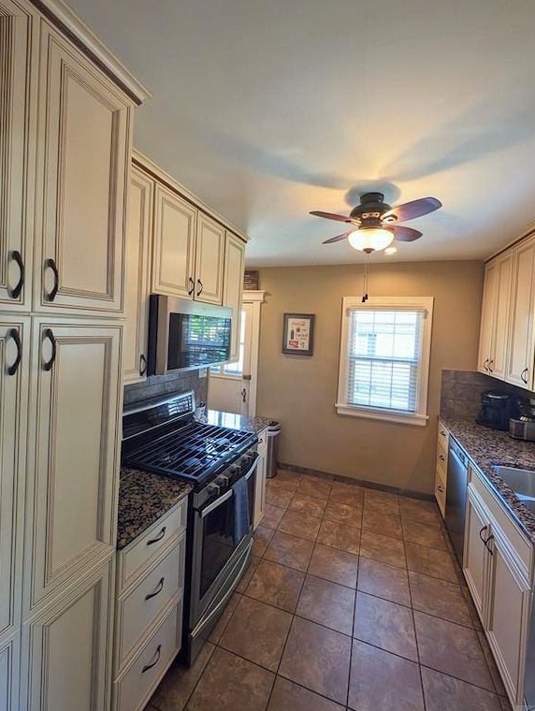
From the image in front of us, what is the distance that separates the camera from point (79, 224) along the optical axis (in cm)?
92

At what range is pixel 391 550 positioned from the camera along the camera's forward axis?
2.61m

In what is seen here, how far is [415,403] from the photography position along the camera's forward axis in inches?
132

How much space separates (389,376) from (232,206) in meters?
2.46

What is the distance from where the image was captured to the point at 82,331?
0.97 metres

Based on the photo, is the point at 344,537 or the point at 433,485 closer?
the point at 344,537

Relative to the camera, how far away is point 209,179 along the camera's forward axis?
1.64m

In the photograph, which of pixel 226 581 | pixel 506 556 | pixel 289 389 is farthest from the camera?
pixel 289 389

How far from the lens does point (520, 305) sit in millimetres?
2274

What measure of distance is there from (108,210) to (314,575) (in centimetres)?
254

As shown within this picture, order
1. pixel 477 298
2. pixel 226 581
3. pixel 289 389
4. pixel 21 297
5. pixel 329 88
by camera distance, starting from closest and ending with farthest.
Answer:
pixel 21 297, pixel 329 88, pixel 226 581, pixel 477 298, pixel 289 389

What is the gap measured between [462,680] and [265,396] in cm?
276

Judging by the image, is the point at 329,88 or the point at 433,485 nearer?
the point at 329,88

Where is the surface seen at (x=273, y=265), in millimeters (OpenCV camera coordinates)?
(72, -1103, 3748)

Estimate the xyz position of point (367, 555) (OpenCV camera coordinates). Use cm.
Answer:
(77, 153, 254)

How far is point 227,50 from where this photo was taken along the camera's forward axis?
858 millimetres

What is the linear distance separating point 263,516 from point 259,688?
4.46 feet

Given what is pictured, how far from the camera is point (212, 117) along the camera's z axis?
1141 millimetres

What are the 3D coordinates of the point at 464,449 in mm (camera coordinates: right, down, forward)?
(1407, 661, 2307)

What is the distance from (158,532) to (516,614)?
162 cm

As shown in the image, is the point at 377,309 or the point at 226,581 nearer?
the point at 226,581

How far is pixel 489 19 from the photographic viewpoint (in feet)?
2.43

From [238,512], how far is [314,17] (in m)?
2.14
